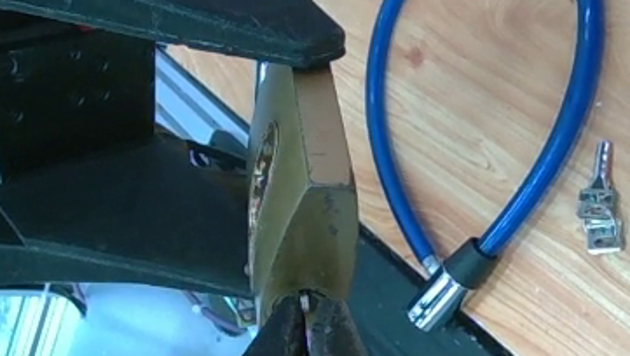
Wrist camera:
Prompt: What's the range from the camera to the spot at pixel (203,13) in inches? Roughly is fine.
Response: 6

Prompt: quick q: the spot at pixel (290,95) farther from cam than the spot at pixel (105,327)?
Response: No

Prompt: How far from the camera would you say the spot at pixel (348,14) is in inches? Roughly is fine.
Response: 22

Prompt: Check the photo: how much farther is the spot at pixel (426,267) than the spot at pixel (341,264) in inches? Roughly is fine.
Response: 12

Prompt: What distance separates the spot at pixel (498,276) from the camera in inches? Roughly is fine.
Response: 16

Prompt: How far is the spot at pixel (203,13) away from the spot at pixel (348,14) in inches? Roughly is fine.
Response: 16

